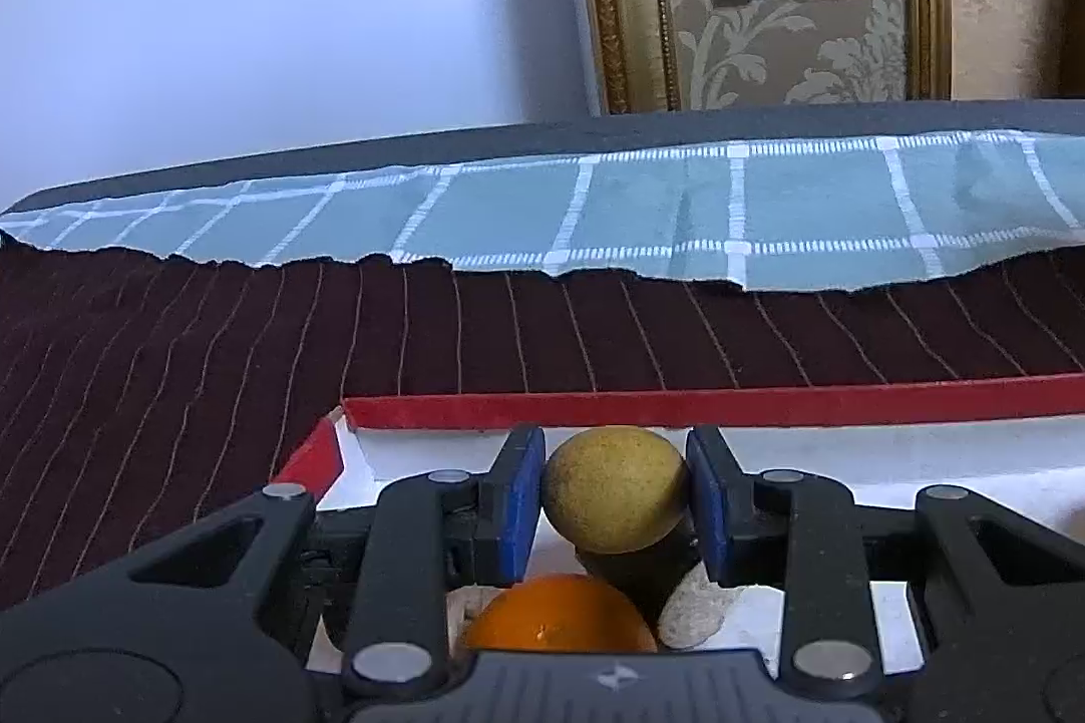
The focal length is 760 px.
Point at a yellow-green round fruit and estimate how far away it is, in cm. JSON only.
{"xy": [619, 482], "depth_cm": 13.5}
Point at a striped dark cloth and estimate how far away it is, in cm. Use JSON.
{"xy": [106, 397], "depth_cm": 29.5}
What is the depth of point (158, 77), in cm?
75.1
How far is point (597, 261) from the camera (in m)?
0.368
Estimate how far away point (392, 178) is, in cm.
49.0
